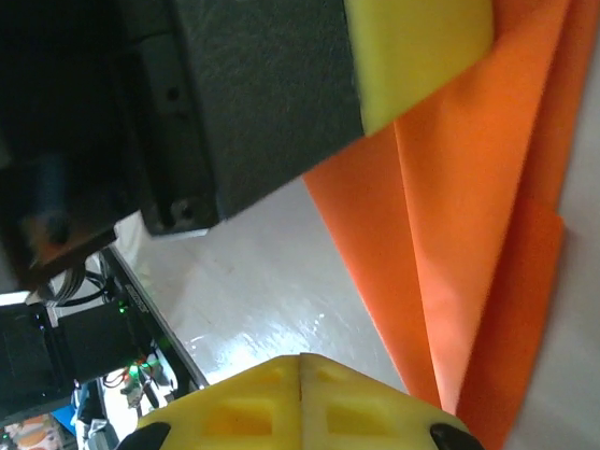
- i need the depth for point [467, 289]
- 11.2 centimetres.
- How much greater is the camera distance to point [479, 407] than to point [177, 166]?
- 3.1 centimetres.
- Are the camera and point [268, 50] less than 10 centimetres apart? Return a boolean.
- True
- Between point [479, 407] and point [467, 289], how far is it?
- 3.5 centimetres.
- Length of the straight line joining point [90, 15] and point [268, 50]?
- 3.4 centimetres.
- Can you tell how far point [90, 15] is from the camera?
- 7.6 centimetres.
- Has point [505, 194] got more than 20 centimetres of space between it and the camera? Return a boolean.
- False
